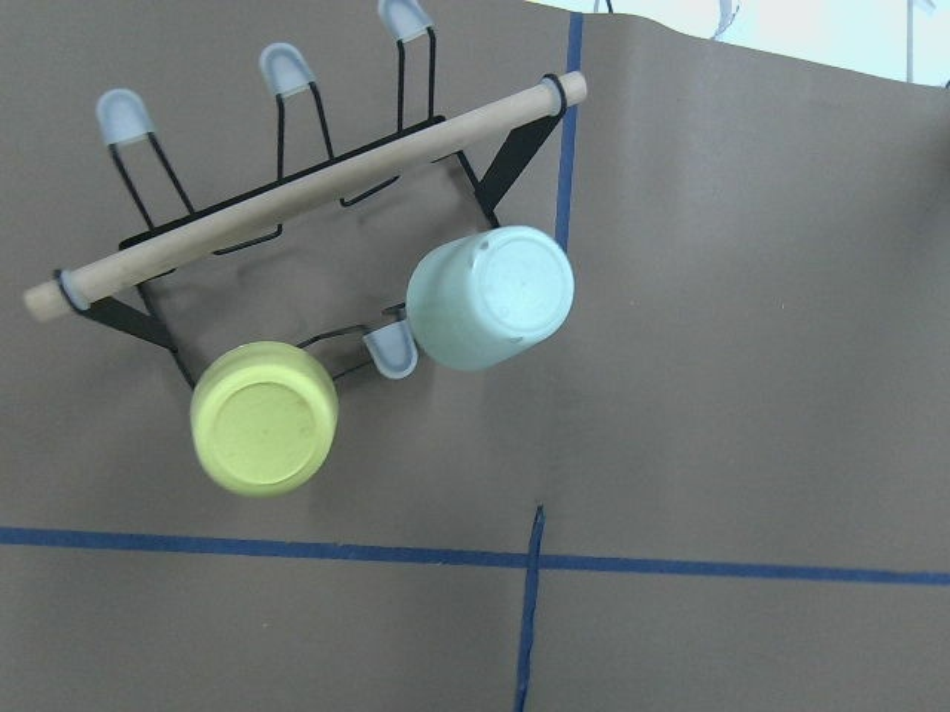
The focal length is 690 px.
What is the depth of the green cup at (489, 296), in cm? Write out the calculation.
True size ≈ 6.5 cm
Edges: (465, 237), (513, 355)
Apparent size = √((513 − 465)² + (355 − 237)²) = 127 px
Distance from the camera = focal length × true size ÷ apparent size = 690 × 6.5 ÷ 127 = 35.3 cm
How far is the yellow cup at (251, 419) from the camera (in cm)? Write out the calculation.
True size ≈ 6.1 cm
Edges: (190, 419), (337, 419)
Apparent size = 337 − 190 = 147 px
Distance from the camera = focal length × true size ÷ apparent size = 690 × 6.1 ÷ 147 = 28.6 cm
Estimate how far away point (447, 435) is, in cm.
47.5
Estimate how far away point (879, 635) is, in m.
0.533
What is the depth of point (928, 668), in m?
0.540
